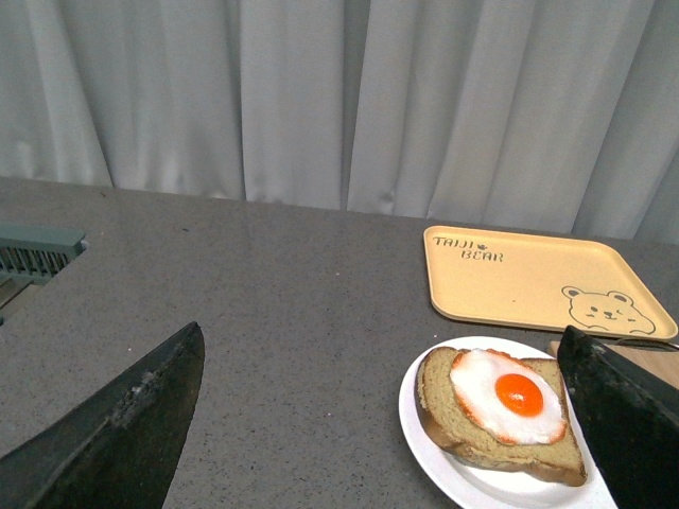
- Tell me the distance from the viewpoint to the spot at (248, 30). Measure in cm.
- The camera is 60.8 cm from the spot at (248, 30).
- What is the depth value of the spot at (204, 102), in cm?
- That's 68.1 cm.
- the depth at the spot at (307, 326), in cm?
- Looks like 50.4 cm.
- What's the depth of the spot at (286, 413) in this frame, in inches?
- The camera is 15.8 in from the spot at (286, 413).
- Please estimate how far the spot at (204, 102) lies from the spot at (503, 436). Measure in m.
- About 0.630 m.
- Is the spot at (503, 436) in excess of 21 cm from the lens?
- yep
